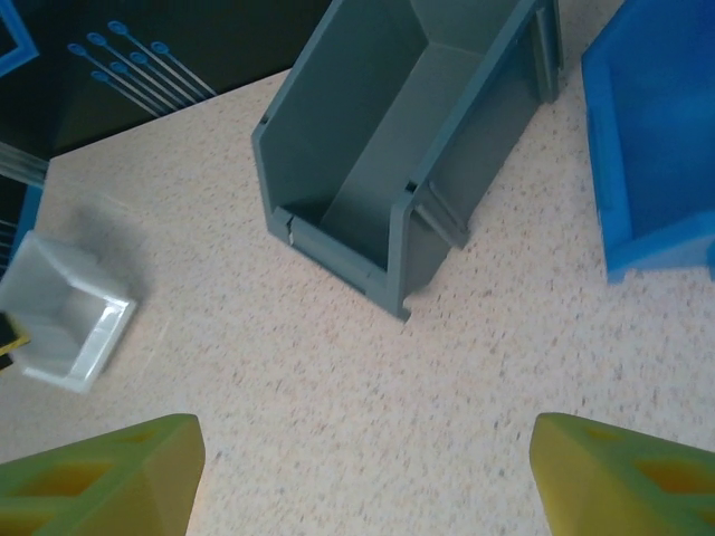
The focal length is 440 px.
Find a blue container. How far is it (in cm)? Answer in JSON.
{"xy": [649, 66], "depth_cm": 28.6}
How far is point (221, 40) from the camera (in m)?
0.478
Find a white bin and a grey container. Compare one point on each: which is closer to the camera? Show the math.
White bin: at (73, 309), depth ≈ 58.9 cm
Grey container: at (403, 106), depth ≈ 41.2 cm
Depths: 41.2 < 58.9
Closer to the camera: grey container
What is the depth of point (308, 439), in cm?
37.8
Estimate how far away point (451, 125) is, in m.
0.254
